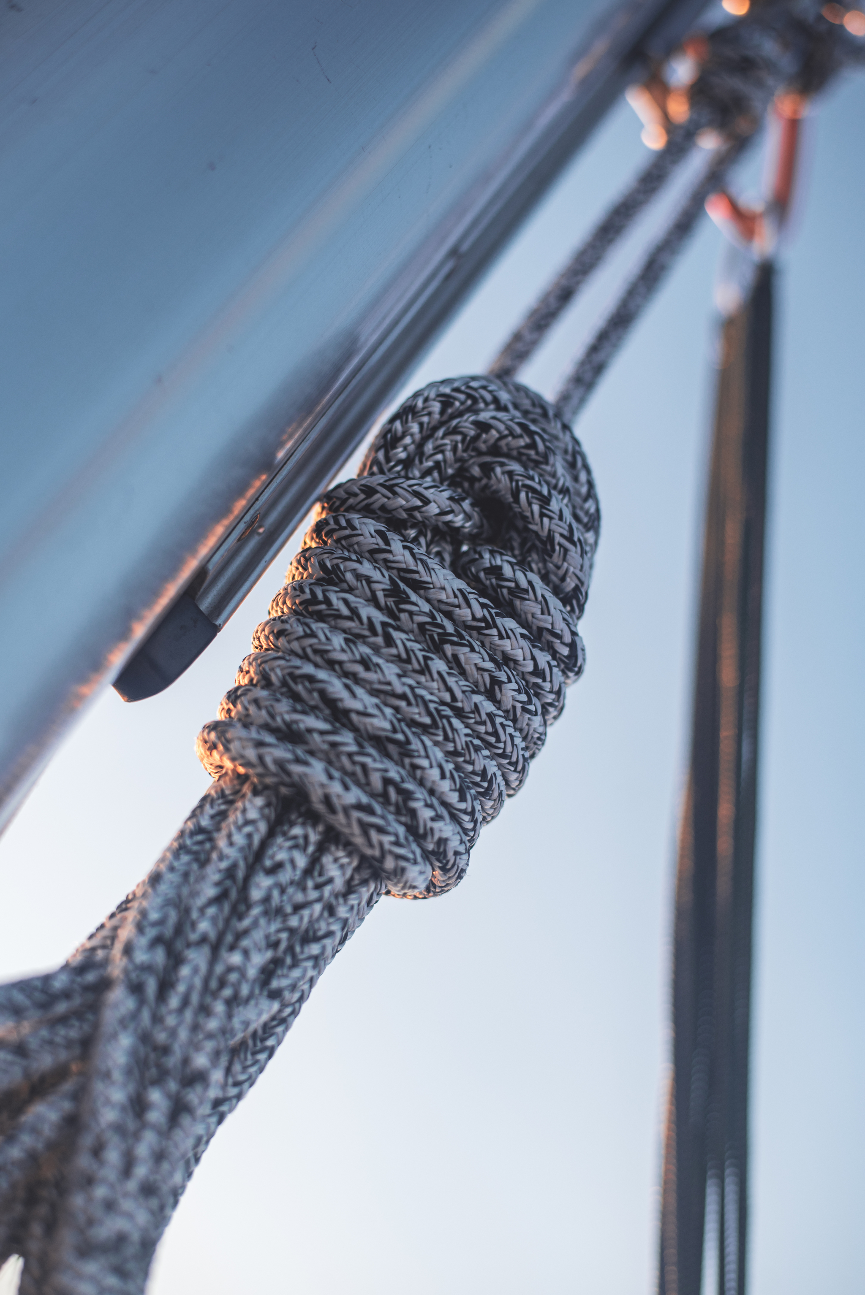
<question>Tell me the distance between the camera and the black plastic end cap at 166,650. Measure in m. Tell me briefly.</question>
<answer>I'd estimate 0.243 m.</answer>
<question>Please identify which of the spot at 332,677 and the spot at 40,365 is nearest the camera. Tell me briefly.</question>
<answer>The spot at 40,365, I think.</answer>
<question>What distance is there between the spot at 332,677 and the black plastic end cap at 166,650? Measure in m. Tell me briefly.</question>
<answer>My estimate is 0.037 m.</answer>
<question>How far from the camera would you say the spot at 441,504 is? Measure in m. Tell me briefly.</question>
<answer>Depth: 0.268 m.</answer>
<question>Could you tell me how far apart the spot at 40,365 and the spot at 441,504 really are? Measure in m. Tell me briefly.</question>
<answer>0.107 m</answer>
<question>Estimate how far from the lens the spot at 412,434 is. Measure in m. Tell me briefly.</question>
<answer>It's roughly 0.282 m from the lens.</answer>
